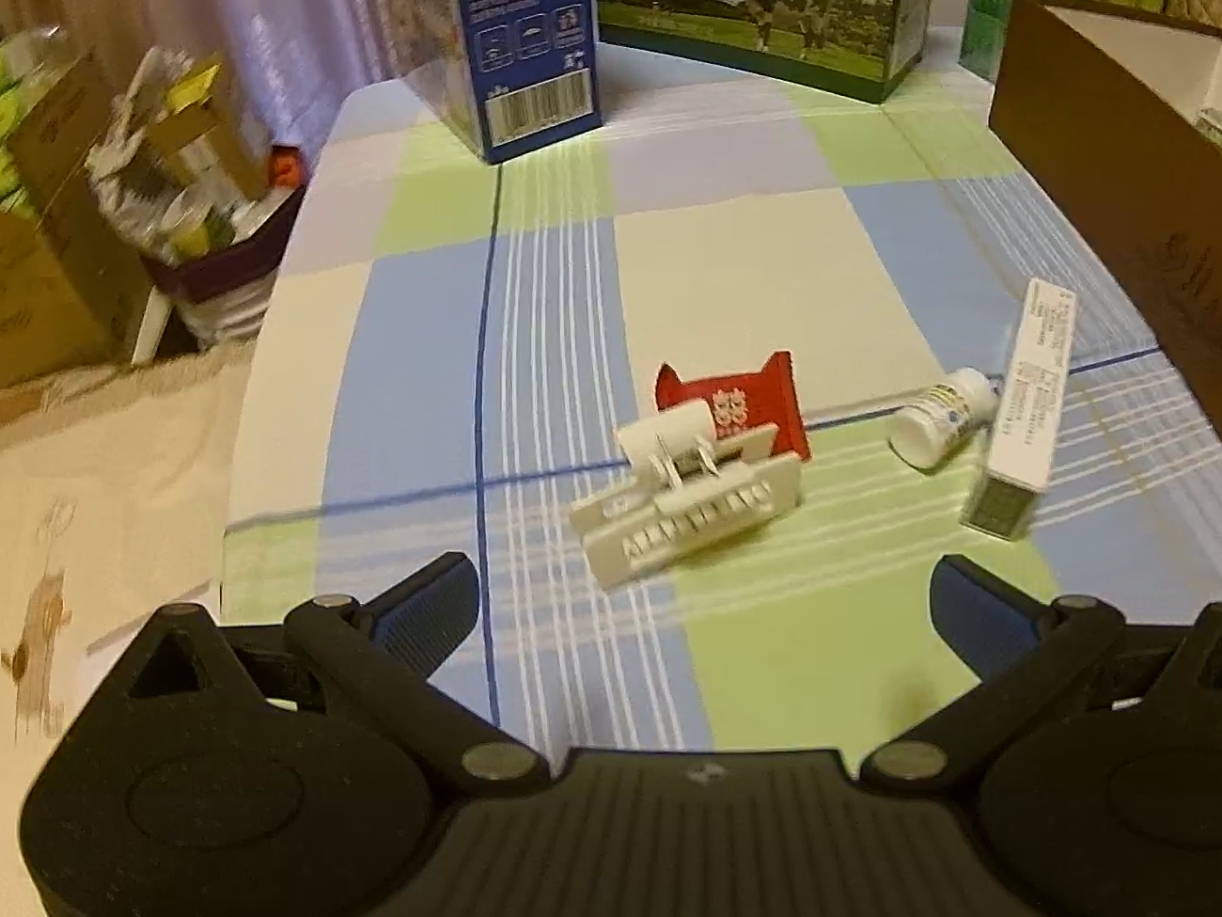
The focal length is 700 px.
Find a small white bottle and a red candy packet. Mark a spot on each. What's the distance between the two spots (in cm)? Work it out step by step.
Small white bottle: pixel (961, 403), depth ≈ 28.6 cm
Red candy packet: pixel (752, 399), depth ≈ 28.9 cm
Offset in the image plane ≈ 9.0 cm
Depth offset = 28.9 - 28.6 = 0.3 cm
Straight-line distance = sqrt(offset in the image plane^2 + depth offset^2) = sqrt(9.0^2 + 0.3^2) = 9.0 cm
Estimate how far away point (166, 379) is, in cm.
68.9
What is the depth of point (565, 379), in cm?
32.4
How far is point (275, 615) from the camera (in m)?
0.239
